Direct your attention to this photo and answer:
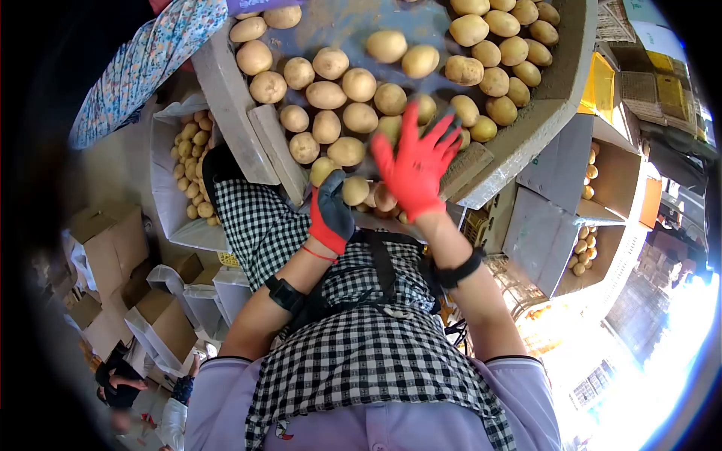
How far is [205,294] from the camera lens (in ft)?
3.62

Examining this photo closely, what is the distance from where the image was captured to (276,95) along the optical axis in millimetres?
294

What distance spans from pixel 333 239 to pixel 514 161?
304mm

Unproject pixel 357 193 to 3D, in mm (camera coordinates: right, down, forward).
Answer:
(-27, -41, 408)

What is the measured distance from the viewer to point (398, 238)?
21.33 inches

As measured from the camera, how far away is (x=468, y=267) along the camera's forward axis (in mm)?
306

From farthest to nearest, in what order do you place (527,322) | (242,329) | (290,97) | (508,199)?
(527,322) → (508,199) → (290,97) → (242,329)

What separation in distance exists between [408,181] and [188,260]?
1.70 meters

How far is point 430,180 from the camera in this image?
0.33 m

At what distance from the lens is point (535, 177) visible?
0.54m

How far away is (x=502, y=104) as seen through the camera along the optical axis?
0.992 feet

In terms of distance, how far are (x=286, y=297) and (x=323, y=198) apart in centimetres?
16.0

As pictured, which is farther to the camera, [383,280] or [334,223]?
[383,280]

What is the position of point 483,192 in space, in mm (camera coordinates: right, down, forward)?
(171, -37, 328)

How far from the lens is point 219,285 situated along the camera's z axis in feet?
3.34

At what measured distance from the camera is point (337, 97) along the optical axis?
303 mm

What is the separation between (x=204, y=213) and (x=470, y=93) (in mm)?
849

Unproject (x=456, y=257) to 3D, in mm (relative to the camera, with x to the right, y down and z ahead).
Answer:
(119, 57, 309)

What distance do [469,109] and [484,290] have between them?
0.28 metres

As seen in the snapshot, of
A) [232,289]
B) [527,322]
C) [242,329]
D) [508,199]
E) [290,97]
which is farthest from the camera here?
[232,289]

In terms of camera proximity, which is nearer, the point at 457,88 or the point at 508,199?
the point at 457,88

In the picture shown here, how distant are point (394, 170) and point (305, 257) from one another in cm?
18.3
